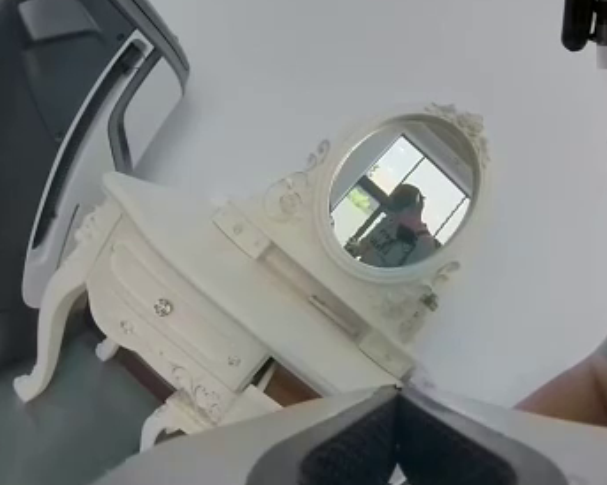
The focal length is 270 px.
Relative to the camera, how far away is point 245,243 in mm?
792

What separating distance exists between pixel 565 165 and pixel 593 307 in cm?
66.8

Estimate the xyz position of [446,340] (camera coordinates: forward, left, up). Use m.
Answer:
(0.801, -0.484, -0.351)

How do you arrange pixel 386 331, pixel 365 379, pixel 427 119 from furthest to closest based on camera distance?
pixel 427 119
pixel 386 331
pixel 365 379

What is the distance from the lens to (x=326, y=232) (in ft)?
2.888

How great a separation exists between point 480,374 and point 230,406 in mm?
864

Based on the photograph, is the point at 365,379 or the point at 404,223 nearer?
the point at 365,379

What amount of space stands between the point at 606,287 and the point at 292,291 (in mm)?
1369

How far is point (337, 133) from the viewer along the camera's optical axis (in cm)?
87.0

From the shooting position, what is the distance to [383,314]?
2.662 ft

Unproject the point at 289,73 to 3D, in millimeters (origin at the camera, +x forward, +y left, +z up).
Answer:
(901, 79, 598)

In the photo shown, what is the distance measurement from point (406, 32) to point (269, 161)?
708mm

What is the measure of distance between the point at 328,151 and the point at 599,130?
1252 mm

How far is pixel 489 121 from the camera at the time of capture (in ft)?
2.511

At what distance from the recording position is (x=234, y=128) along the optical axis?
937 millimetres

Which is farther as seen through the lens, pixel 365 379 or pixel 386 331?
pixel 386 331

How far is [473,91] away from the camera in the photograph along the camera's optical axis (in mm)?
775

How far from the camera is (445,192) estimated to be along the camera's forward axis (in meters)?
0.839

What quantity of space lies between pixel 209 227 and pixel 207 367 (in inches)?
14.89

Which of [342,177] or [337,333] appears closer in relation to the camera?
[337,333]

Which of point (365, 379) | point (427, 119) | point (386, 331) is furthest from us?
point (427, 119)

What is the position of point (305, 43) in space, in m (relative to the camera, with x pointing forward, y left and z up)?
(0.892, 0.037, 0.731)

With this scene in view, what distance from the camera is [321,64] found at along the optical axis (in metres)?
0.880
